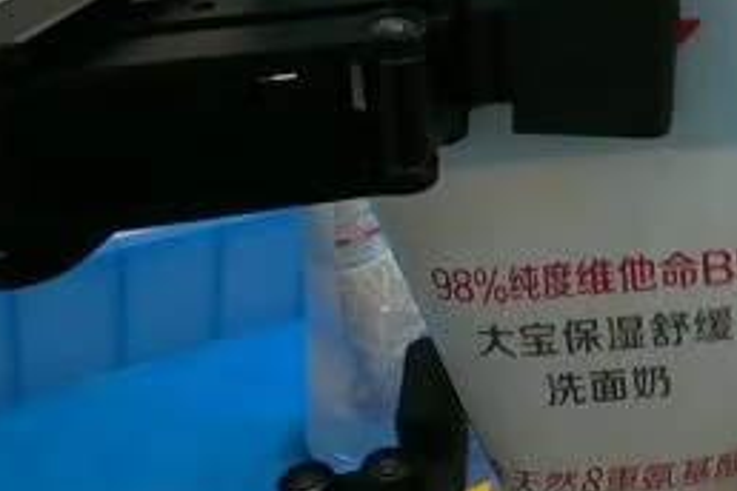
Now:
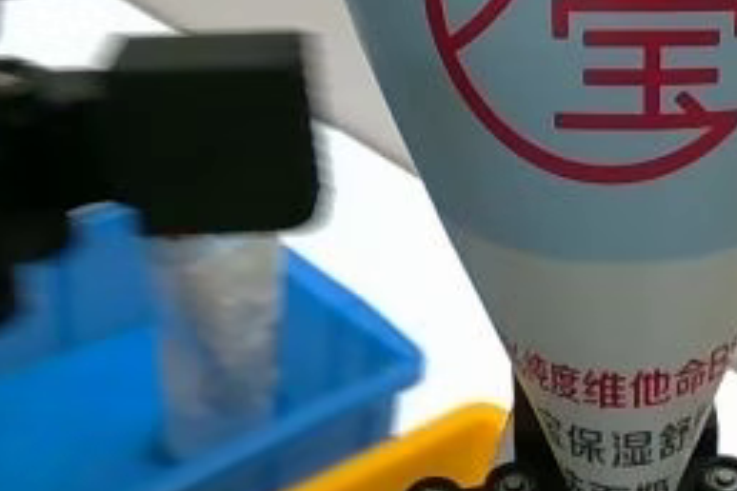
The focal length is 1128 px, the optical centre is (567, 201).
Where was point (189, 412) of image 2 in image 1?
[336, 414]
